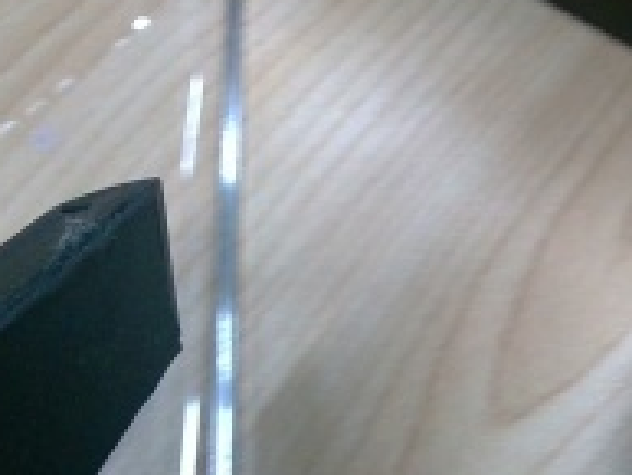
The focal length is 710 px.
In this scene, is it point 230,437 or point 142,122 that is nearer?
point 230,437

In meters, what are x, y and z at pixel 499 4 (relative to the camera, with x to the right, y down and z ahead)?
(0.039, -0.049, 0.144)

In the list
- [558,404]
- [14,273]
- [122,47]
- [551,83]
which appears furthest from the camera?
[122,47]

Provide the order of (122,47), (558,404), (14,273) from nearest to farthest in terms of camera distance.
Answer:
(14,273), (558,404), (122,47)

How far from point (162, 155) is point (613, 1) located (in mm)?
92

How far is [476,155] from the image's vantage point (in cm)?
13.0

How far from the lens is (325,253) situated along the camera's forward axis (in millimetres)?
127

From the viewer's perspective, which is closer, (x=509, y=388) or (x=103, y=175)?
(x=509, y=388)

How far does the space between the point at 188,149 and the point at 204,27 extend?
1.18 inches

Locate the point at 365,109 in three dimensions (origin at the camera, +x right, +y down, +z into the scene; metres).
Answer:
(0.010, -0.025, 0.138)

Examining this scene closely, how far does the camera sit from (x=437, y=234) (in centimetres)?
12.5

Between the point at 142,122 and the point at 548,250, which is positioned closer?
the point at 548,250

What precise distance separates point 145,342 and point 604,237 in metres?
0.078

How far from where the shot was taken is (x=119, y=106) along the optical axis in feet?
0.485

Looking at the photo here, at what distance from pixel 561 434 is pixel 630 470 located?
1.1 centimetres

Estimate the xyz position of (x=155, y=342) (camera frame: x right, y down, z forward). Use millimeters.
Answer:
(-18, 12, 86)

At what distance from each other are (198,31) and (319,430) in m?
0.086

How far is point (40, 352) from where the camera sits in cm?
6.8

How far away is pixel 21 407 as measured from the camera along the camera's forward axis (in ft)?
0.219

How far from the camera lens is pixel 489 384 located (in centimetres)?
11.3

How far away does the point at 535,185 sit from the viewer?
12.5 cm

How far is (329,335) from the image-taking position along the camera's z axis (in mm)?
121

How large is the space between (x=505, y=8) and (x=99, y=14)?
87 mm
